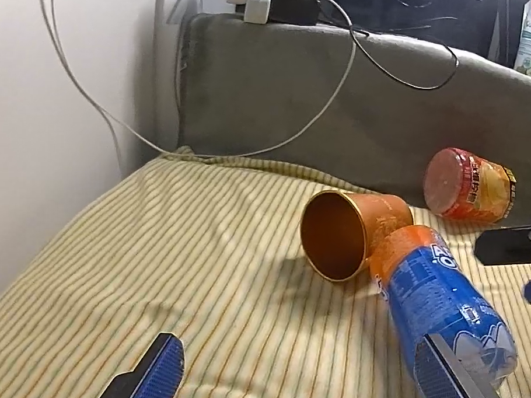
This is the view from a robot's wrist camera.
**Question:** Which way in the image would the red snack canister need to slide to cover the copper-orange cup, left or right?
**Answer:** left

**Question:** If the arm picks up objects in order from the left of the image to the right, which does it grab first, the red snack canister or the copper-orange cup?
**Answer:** the copper-orange cup

